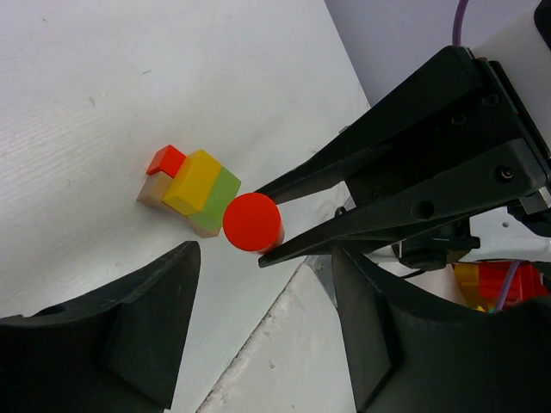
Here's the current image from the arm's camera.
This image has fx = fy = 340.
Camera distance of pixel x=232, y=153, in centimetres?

approximately 38.3 cm

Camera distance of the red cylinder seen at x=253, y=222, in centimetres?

approximately 14.2 cm

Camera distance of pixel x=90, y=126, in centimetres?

approximately 26.8 cm

